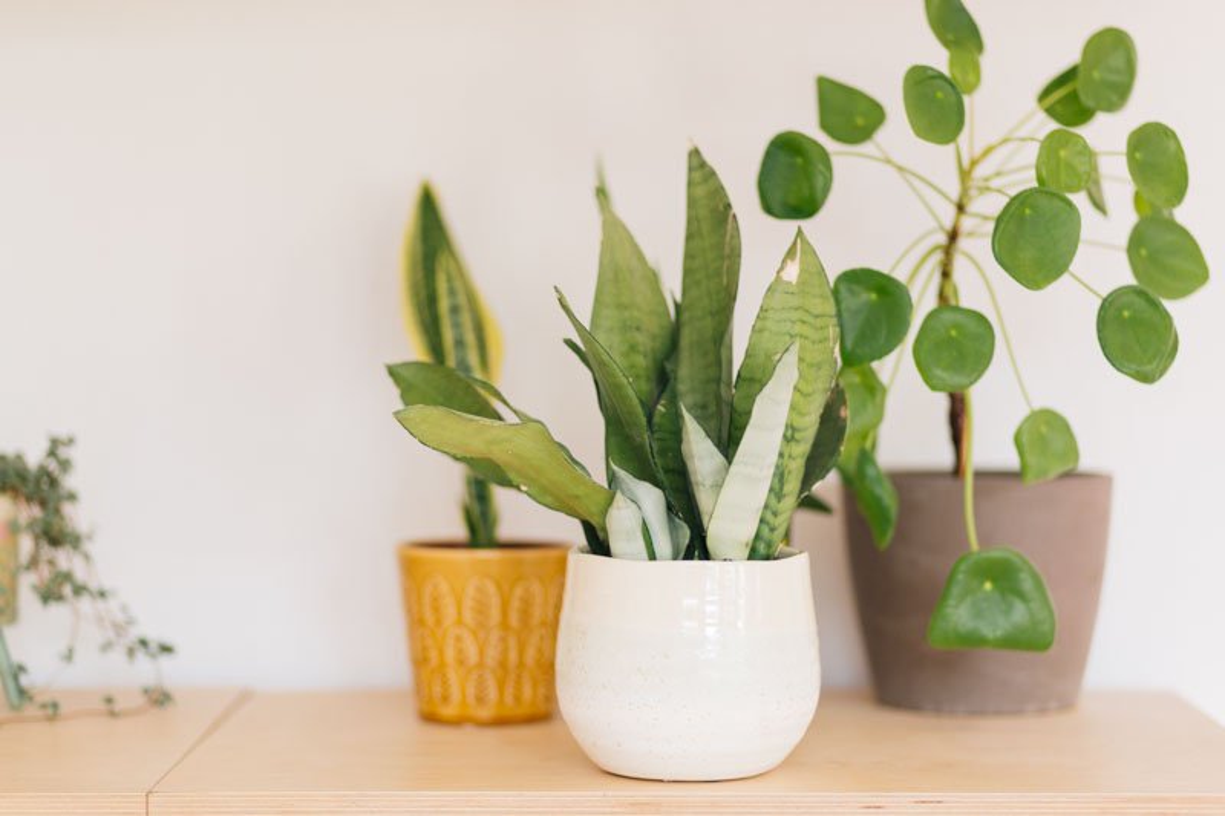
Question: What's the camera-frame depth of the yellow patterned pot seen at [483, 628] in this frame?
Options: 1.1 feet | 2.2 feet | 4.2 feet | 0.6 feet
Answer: 4.2 feet

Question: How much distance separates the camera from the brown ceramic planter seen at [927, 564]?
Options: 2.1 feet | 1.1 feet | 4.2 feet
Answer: 4.2 feet

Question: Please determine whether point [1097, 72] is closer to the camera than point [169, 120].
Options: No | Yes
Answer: Yes

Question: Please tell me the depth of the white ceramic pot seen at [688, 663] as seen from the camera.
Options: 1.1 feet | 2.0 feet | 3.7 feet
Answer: 3.7 feet

